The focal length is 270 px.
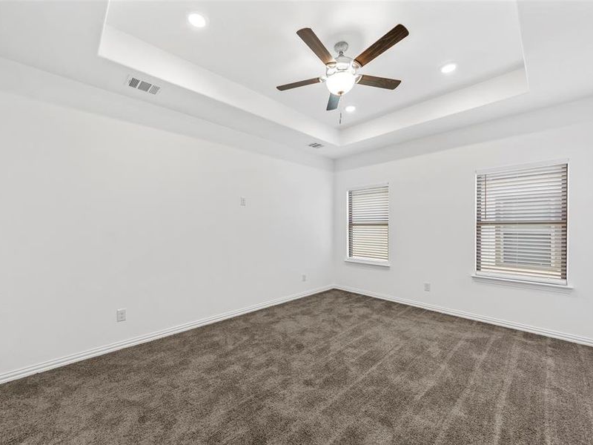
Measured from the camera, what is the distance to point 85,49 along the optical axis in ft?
7.26

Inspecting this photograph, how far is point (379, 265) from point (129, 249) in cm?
384

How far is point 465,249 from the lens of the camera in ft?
12.6

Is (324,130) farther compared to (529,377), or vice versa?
(324,130)

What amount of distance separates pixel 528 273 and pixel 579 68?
224 cm

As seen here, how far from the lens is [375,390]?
2134 mm

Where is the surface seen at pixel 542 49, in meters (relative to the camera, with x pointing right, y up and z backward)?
(1.97, 1.39, -2.18)

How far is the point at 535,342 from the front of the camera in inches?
119

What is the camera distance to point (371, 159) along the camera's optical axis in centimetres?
498

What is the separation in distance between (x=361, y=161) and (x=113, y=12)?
4.07 m

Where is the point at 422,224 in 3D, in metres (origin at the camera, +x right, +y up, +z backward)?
(2.00, -0.03, -4.29)

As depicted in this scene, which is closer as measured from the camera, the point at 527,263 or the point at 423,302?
the point at 527,263

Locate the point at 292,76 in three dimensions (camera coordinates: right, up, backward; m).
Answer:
(-0.05, 1.65, -3.05)

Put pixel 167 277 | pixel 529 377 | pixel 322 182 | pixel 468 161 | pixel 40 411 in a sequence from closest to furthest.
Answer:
pixel 40 411 < pixel 529 377 < pixel 167 277 < pixel 468 161 < pixel 322 182

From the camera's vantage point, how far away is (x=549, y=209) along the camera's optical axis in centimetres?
325

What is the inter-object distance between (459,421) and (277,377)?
135 cm

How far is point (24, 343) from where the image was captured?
7.76 feet

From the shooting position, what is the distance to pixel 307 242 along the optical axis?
16.6 feet

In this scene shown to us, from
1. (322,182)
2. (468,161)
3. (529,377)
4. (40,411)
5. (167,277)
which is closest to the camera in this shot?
(40,411)

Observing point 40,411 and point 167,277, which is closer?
point 40,411

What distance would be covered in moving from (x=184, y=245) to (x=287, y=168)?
7.18 ft

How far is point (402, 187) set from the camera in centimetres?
452

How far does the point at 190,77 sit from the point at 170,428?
306 cm
